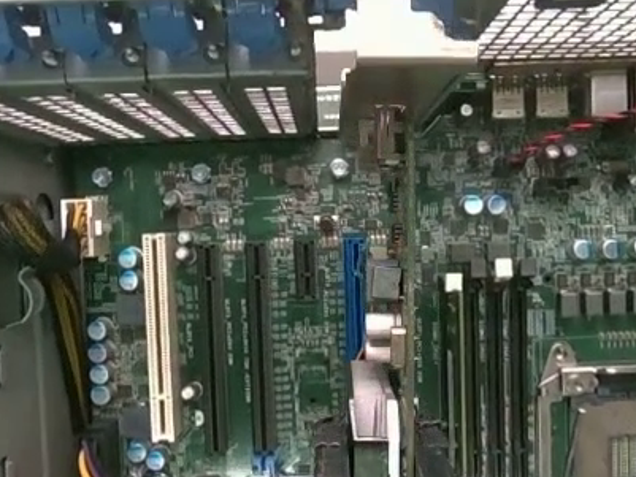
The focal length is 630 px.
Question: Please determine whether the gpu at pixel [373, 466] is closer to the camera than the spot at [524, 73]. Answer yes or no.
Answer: yes

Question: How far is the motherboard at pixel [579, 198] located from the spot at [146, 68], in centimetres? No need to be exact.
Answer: 19cm

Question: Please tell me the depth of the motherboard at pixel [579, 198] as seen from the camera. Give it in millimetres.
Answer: 264mm

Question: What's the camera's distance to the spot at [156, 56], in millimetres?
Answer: 157mm

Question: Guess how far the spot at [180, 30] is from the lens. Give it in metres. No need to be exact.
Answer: 0.15m

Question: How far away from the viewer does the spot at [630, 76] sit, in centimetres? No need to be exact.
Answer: 24cm

